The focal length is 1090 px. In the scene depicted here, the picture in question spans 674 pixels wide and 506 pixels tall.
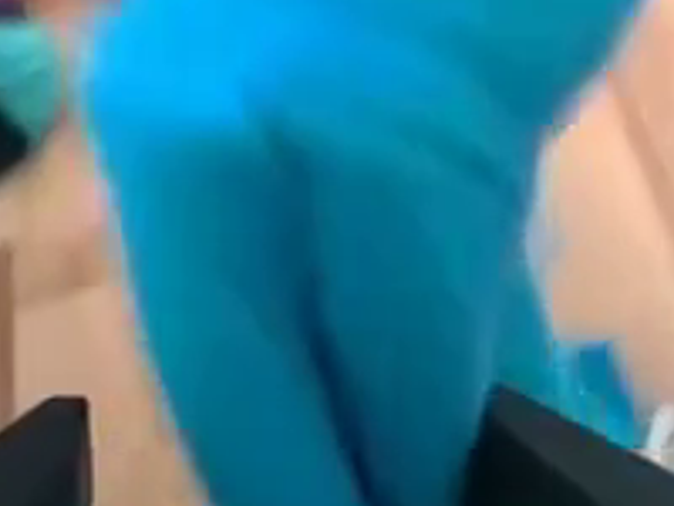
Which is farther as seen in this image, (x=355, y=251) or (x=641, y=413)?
(x=641, y=413)

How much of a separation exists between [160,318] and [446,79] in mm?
32

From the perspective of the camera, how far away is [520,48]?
0.322 ft

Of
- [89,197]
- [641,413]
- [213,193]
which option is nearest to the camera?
[213,193]

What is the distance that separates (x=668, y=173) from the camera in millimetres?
364

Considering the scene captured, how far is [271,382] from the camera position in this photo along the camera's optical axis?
9.4 cm

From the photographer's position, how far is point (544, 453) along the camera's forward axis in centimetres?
9.0

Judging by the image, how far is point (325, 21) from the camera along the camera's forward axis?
0.301 ft

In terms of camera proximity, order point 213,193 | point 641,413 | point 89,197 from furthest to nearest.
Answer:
point 89,197 → point 641,413 → point 213,193

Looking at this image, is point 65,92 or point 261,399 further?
point 65,92

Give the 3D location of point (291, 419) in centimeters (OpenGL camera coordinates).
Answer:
(-0.4, -1.4, -9.5)

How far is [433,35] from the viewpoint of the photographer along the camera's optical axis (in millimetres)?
94

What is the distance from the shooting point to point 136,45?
0.09 m

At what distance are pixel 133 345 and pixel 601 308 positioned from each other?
15.4 centimetres

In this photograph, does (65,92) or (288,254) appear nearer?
(288,254)

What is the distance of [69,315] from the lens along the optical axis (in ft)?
1.27

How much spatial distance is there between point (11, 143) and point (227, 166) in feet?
1.18

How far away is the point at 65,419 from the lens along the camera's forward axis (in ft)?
0.31

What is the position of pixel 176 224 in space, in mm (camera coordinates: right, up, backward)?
(-13, 2, -90)

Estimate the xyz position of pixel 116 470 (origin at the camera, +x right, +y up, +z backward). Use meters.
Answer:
(-0.073, -0.071, -0.352)
